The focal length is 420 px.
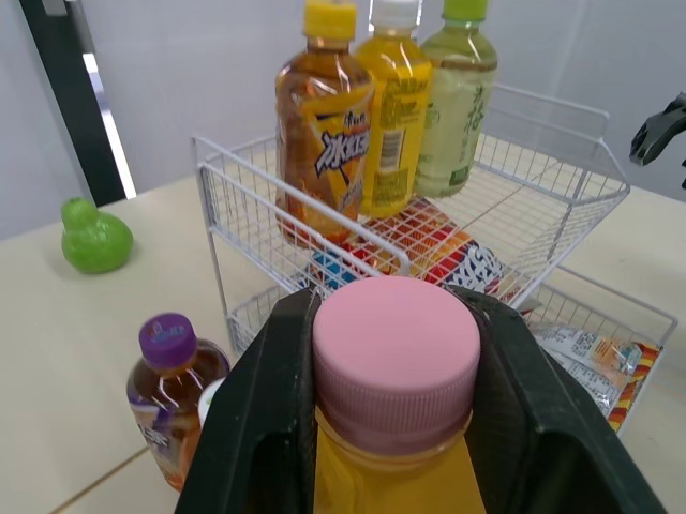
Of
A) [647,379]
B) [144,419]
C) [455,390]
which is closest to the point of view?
[455,390]

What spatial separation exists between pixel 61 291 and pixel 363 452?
509 millimetres

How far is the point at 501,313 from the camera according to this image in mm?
80

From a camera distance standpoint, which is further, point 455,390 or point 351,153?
point 351,153

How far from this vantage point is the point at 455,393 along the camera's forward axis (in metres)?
0.07

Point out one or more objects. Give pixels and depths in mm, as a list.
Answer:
- pink cap (397,348): 73 mm

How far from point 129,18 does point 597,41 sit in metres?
0.89

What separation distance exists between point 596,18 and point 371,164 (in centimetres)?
84.1

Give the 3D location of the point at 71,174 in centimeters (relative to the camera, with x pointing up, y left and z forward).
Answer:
(13.7, 46.1, 70.4)

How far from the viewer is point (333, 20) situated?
0.720 feet

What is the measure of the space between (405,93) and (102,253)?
393 mm

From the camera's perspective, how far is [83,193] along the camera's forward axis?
73.1 cm

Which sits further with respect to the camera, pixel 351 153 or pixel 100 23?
pixel 100 23

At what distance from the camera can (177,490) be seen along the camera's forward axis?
30.9 cm

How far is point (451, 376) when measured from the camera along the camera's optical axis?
69 millimetres

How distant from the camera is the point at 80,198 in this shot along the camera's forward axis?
0.47 meters

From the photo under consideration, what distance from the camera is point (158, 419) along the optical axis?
0.24 metres

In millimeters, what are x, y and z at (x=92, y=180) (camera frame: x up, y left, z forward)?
(129, 433, 719)
